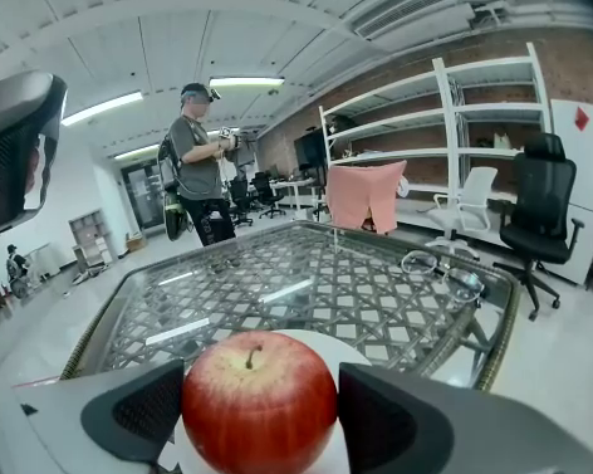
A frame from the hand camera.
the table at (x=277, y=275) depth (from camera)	0.3 m
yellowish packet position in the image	Not in the image
